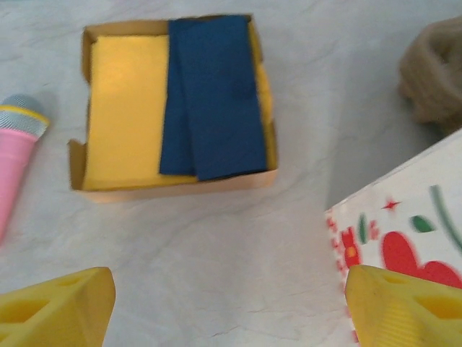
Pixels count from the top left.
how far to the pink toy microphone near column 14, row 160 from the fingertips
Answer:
32.9 centimetres.
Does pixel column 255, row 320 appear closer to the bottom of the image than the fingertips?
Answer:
Yes.
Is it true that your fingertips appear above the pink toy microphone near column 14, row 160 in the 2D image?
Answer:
No.
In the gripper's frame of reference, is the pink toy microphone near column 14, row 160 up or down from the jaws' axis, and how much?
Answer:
Down 5.1 centimetres.
